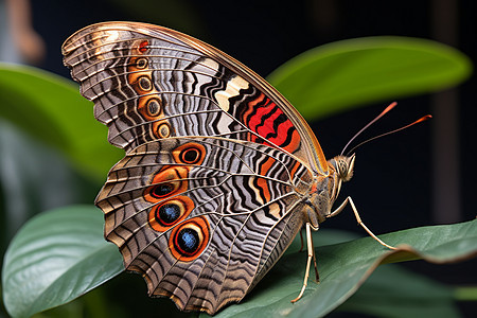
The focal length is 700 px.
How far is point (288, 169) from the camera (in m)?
0.11
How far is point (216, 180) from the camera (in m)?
0.11
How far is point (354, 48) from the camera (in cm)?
12.8
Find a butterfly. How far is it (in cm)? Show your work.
Pixel: (199, 162)
Endpoints: (104, 22), (295, 299)
Apparent span = √((295 − 104)² + (299 − 22)²) = 336 px
True span ≈ 5.1 cm
Depth = focal length × true span / apparent span = 700 × 5.1 / 336 = 10.6 cm
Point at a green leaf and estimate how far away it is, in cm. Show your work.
Pixel: (367, 72)
Endpoints: (274, 85), (469, 59)
Apparent span = √((469 − 274)² + (85 − 59)²) = 197 px
True span ≈ 3.9 cm
Depth = focal length × true span / apparent span = 700 × 3.9 / 197 = 13.9 cm
